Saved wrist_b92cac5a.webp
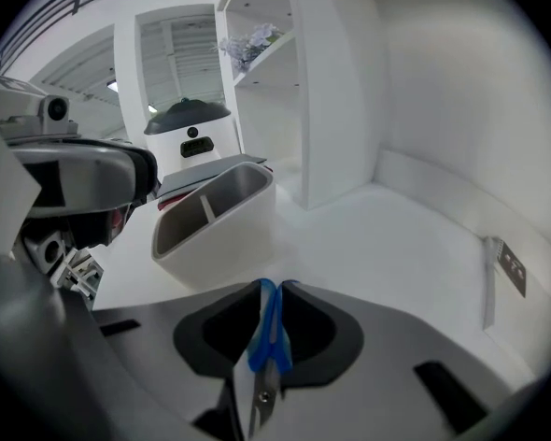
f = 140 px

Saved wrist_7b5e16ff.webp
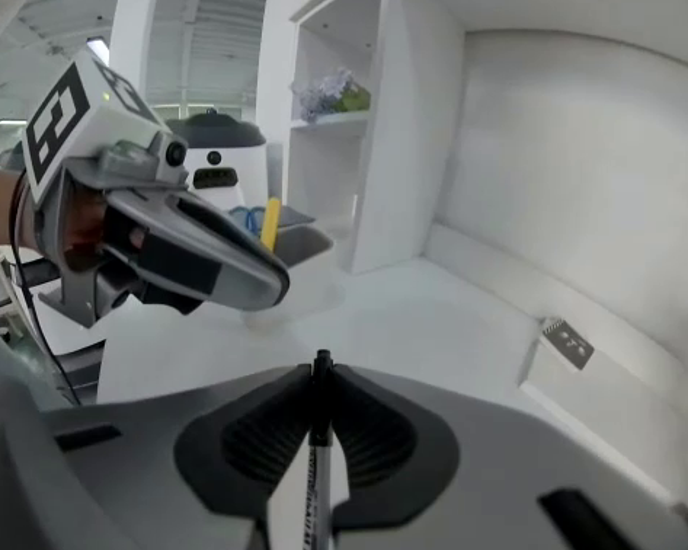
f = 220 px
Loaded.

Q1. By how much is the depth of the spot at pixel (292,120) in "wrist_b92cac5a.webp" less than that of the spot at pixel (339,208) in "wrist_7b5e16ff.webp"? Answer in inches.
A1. 9.4 inches

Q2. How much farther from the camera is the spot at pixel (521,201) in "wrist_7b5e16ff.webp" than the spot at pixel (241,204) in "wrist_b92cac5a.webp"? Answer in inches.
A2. 9.0 inches

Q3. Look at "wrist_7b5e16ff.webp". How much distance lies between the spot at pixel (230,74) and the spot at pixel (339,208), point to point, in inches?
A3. 191.7 inches

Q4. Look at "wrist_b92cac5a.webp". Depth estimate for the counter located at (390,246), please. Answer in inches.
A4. 6.1 inches

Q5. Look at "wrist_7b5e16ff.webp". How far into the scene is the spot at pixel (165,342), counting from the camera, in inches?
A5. 7.9 inches

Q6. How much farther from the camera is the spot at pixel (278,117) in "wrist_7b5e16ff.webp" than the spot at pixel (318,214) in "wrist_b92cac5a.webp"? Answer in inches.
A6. 29.7 inches

